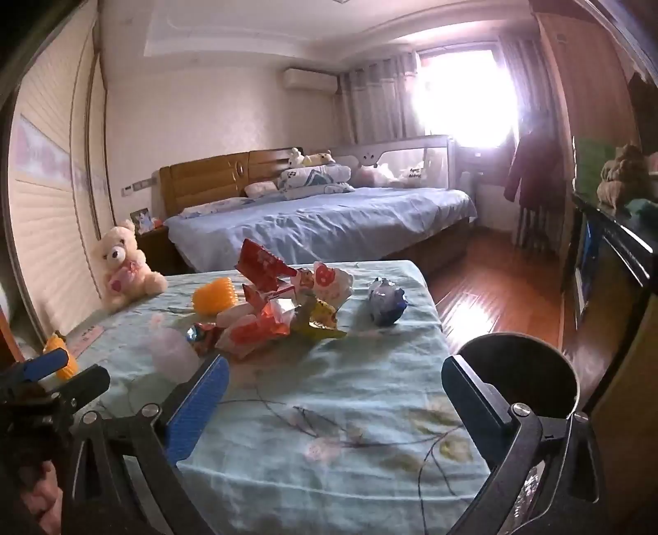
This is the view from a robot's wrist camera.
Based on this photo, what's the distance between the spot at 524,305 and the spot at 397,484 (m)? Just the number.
1.62
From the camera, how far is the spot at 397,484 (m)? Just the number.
0.15
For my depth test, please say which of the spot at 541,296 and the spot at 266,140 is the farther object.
spot at 266,140
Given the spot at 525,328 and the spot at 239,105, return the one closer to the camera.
spot at 525,328
